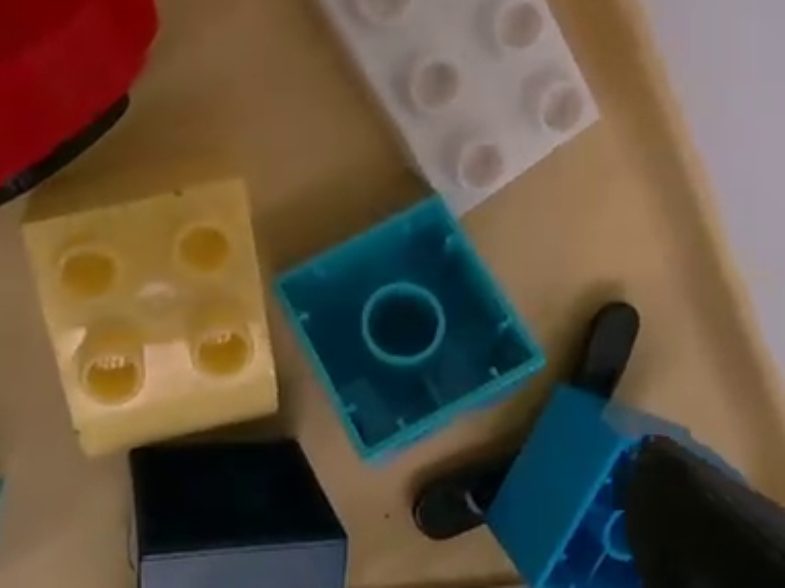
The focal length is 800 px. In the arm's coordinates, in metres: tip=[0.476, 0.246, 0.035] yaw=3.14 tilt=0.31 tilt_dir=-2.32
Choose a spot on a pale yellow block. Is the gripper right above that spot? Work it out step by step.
Pale yellow block: pixel (179, 375)
Spot straight below the gripper: (241, 364)
Gap right in the picture ≈ -0.009 m
Gap up in the picture ≈ -0.001 m
Picture right, in the arm's axes = (cos(yaw), sin(yaw)) = (cos(3.14), sin(3.14)) = (-1.000, 0.002)
Picture up, in the arm's axes = (-sin(yaw), cos(yaw)) = (-0.002, -1.000)
Move = gap right × picture right + gap up × picture up = -0.009 × (-1.000, 0.002) + (-0.001) × (-0.002, -1.000) = (0.009, 0.001) m
Goal = tip + move = (0.476, 0.246) + (0.009, 0.001) = (0.485, 0.247) m
Distance to move = √(0.009² + 0.001²) = 0.009 m
Lined up (within 0.02 m)? 0.009 < 0.02, so yes
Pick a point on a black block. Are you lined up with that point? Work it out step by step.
Black block: pixel (238, 531)
Spot straight below the gripper: (241, 364)
Gap right in the picture ≈ -0.001 m
Gap up in the picture ≈ -0.026 m
Picture right, in the arm's axes = (cos(yaw), sin(yaw)) = (cos(3.14), sin(3.14)) = (-1.000, 0.002)
Picture up, in the arm's axes = (-sin(yaw), cos(yaw)) = (-0.002, -1.000)
Move = gap right × picture right + gap up × picture up = -0.001 × (-1.000, 0.002) + (-0.026) × (-0.002, -1.000) = (0.001, 0.026) m
Goal = tip + move = (0.476, 0.246) + (0.001, 0.026) = (0.477, 0.272) m
Distance to move = √(0.001² + 0.026²) = 0.026 m
Lined up (within 0.02 m)? 0.026 ≥ 0.02, so no
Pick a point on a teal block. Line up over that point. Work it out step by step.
Teal block: pixel (412, 324)
Spot straight below the gripper: (241, 364)
Gap right in the picture ≈ 0.030 m
Gap up in the picture ≈ 0.003 m
Picture right, in the arm's axes = (cos(yaw), sin(yaw)) = (cos(3.14), sin(3.14)) = (-1.000, 0.002)
Picture up, in the arm's axes = (-sin(yaw), cos(yaw)) = (-0.002, -1.000)
Move = gap right × picture right + gap up × picture up = 0.030 × (-1.000, 0.002) + 0.003 × (-0.002, -1.000) = (-0.030, -0.003) m
Goal = tip + move = (0.476, 0.246) + (-0.030, -0.003) = (0.446, 0.243) m
Distance to move = √((-0.030)² + (-0.003)²) = 0.030 m
Already lined up (within 0.02 m)? 0.030 ≥ 0.02, so no
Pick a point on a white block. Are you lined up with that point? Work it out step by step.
White block: pixel (431, 1)
Spot straight below the gripper: (241, 364)
Gap right in the picture ≈ 0.034 m
Gap up in the picture ≈ 0.056 m
Picture right, in the arm's axes = (cos(yaw), sin(yaw)) = (cos(3.14), sin(3.14)) = (-1.000, 0.002)
Picture up, in the arm's axes = (-sin(yaw), cos(yaw)) = (-0.002, -1.000)
Move = gap right × picture right + gap up × picture up = 0.034 × (-1.000, 0.002) + 0.056 × (-0.002, -1.000) = (-0.034, -0.056) m
Goal = tip + move = (0.476, 0.246) + (-0.034, -0.056) = (0.442, 0.190) m
Distance to move = √((-0.034)² + (-0.056)²) = 0.066 m
Lined up (within 0.02 m)? 0.066 ≥ 0.02, so no
